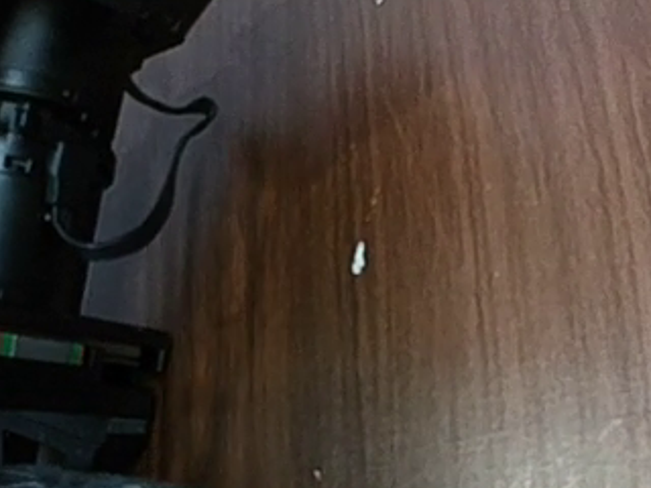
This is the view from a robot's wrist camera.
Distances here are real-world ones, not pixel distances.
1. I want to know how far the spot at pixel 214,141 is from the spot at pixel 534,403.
15.0 cm
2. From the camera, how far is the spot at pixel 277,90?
24.3 cm
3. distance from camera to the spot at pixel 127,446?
19.3 cm
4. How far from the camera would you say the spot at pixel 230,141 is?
24.3 cm
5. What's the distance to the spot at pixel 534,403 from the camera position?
15.4 cm
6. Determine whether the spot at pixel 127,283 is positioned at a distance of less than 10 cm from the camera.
no
